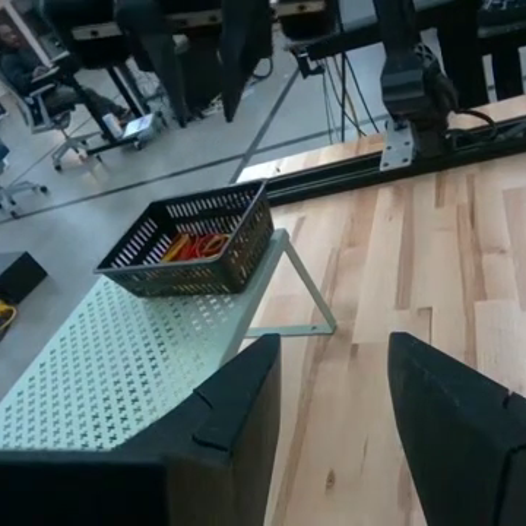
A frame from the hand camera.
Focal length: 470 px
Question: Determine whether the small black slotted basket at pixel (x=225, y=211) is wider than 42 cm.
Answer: No.

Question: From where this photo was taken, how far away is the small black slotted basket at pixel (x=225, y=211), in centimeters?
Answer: ~48.2 cm.

